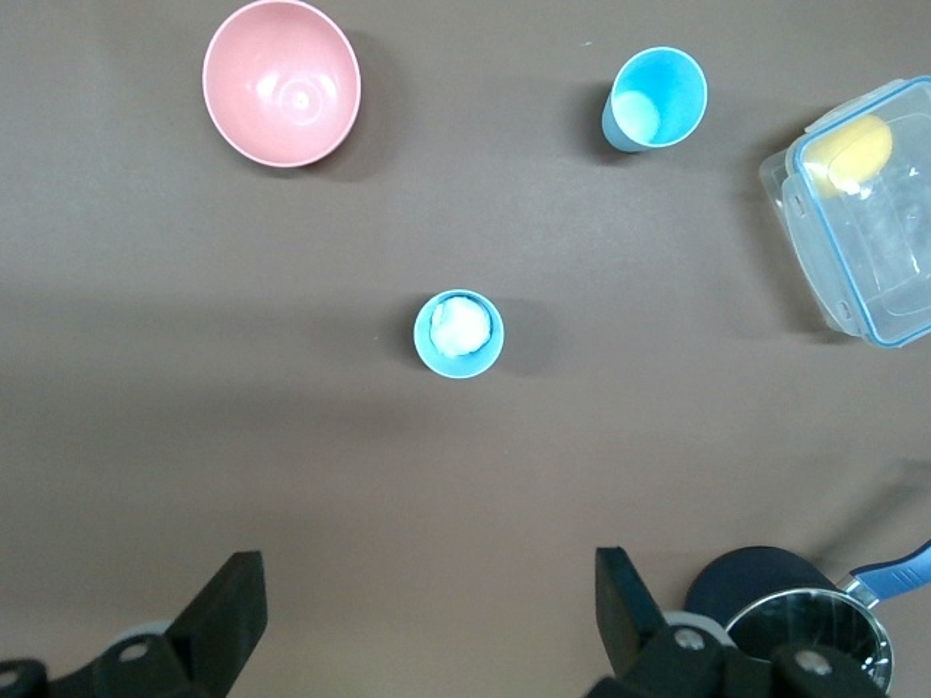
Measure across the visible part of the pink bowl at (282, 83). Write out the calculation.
Physical size: about 13.3 cm
Opposite edges: (202, 83), (360, 83)
Size in the image = 360 - 202 = 158 px
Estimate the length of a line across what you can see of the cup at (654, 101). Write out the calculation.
Physical size: about 8.4 cm
Opposite edges: (654, 47), (654, 147)
Size in the image = 147 - 47 = 100 px
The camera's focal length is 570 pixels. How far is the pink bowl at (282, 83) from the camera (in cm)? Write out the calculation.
Depth = focal length * physical size / size in the image = 570 * 13.3 / 158 = 48.0 cm
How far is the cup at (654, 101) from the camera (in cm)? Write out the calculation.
Depth = focal length * physical size / size in the image = 570 * 8.4 / 100 = 47.9 cm
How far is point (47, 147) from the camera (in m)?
0.530
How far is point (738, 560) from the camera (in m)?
0.579
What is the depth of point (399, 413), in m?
0.573
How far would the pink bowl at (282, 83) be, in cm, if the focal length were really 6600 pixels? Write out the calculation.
Depth = focal length * physical size / size in the image = 6600 * 13.3 / 158 = 555.6 cm
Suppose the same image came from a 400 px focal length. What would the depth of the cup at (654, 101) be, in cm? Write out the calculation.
Depth = focal length * physical size / size in the image = 400 * 8.4 / 100 = 33.6 cm
